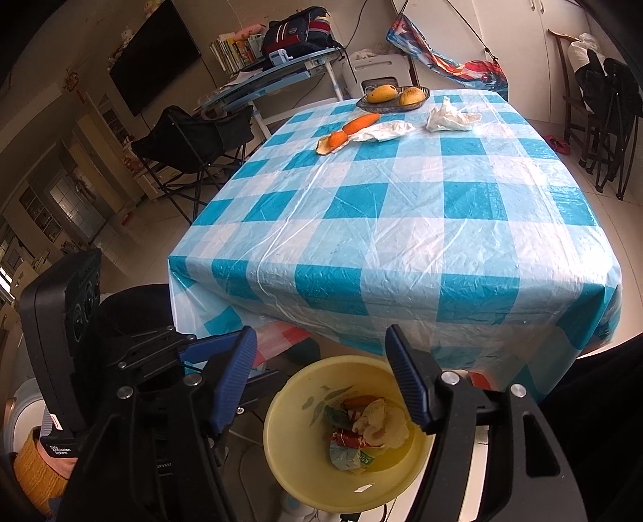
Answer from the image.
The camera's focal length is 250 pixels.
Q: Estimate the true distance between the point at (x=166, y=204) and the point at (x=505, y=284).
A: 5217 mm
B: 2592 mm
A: B
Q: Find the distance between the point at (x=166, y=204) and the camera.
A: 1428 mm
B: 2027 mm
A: B
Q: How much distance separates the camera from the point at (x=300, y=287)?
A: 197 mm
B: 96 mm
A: A
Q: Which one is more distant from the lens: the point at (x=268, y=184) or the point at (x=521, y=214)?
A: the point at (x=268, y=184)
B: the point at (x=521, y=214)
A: A
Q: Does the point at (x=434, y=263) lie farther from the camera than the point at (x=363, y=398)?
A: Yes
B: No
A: B
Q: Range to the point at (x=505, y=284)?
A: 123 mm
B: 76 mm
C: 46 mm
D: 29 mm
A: A
